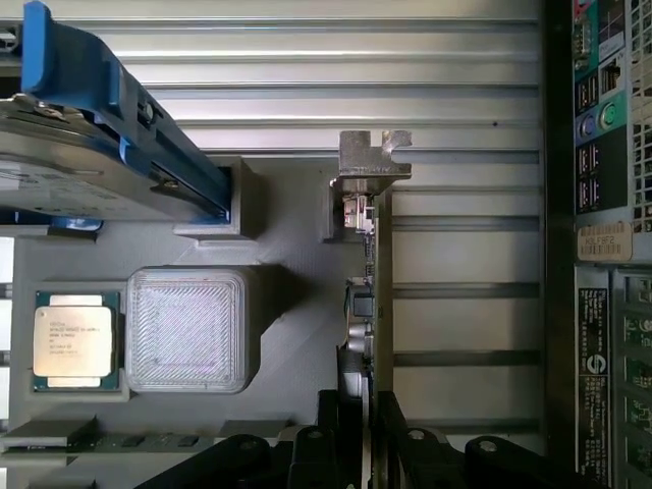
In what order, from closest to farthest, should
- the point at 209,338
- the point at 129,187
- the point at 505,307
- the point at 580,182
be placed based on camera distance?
1. the point at 209,338
2. the point at 129,187
3. the point at 580,182
4. the point at 505,307

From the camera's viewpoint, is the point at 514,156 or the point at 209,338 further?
the point at 514,156

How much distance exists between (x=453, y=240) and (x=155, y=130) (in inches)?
6.98

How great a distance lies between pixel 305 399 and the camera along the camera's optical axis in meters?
0.225

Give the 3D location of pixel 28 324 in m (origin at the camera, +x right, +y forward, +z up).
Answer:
(-0.169, 0.226, -0.043)

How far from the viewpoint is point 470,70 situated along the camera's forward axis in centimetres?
24.0

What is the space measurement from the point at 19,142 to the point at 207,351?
6.7 centimetres

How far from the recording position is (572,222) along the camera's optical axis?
0.216 m

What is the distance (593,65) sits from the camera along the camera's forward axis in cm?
20.1

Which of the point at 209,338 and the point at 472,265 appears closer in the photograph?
the point at 209,338

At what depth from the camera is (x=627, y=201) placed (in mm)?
179

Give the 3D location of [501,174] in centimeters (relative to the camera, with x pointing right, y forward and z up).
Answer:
(10.5, 23.7, 4.4)

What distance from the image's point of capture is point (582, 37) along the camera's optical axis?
208mm

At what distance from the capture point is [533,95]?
0.783ft

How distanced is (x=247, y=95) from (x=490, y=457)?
0.731 feet

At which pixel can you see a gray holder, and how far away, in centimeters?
[296, 234], 23.0 centimeters

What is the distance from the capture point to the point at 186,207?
17.4 centimetres

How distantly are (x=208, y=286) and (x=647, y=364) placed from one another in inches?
8.81

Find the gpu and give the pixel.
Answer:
(382, 284)
